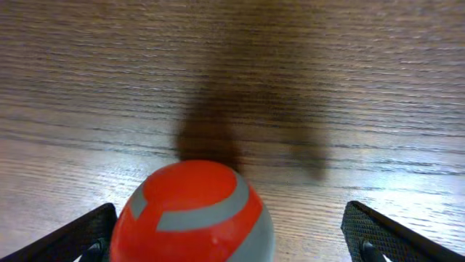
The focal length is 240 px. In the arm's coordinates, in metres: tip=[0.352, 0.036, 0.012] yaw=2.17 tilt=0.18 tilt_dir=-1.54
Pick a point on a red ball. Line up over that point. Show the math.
Red ball: pixel (196, 218)
Going straight down, the gripper lands at: (238, 182)
Gap right in the picture ≈ -0.008 m
Gap up in the picture ≈ 0.015 m (measured in the arm's xy plane; from this camera angle, the point appears below the landing spot)
Picture right, in the arm's axes = (cos(yaw), sin(yaw)) = (cos(2.17), sin(2.17)) = (-0.564, 0.826)
Picture up, in the arm's axes = (-sin(yaw), cos(yaw)) = (-0.826, -0.564)
Move = gap right × picture right + gap up × picture up = -0.008 × (-0.564, 0.826) + 0.015 × (-0.826, -0.564) = (-0.008, -0.015) m
Goal = tip + move = (0.352, 0.036) + (-0.008, -0.015) = (0.344, 0.021) m
Distance to move = √((-0.008)² + (-0.015)²) = 0.017 m
Lined up already (within 0.02 m)? 0.017 < 0.02, so yes
